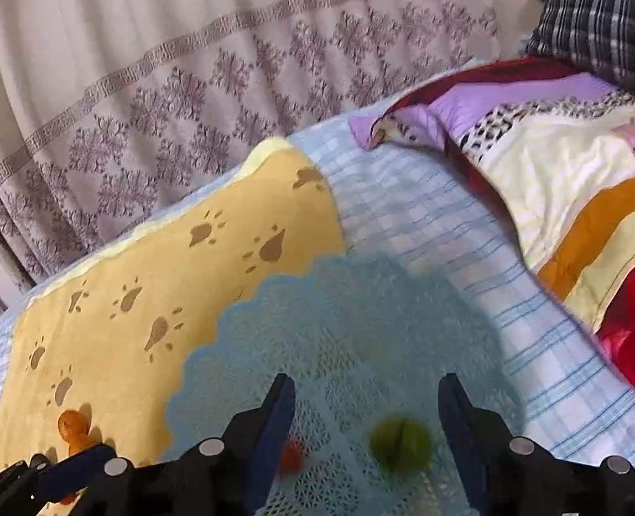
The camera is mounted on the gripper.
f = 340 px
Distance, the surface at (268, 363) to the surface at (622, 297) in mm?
About 244 millimeters apart.
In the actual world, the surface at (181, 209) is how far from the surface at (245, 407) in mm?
approx 401 millimeters
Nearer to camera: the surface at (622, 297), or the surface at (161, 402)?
It's the surface at (622, 297).
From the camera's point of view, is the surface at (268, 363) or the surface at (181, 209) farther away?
Farther: the surface at (181, 209)
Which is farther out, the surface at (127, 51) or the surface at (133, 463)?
The surface at (127, 51), by depth.
